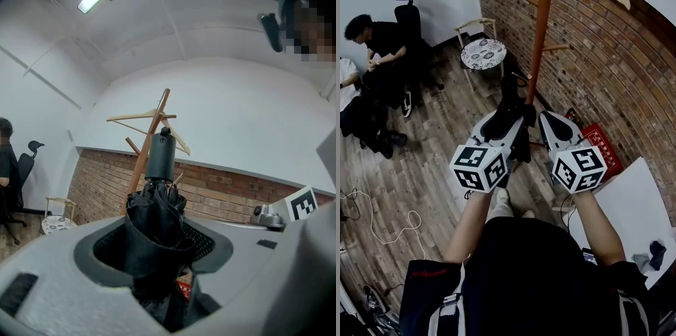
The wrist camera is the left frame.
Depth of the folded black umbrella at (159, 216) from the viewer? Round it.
about 9 cm
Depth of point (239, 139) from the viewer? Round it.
about 60 cm
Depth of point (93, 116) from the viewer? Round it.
about 132 cm
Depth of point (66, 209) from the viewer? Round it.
about 110 cm
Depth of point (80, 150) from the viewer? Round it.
about 136 cm
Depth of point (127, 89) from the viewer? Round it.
about 124 cm
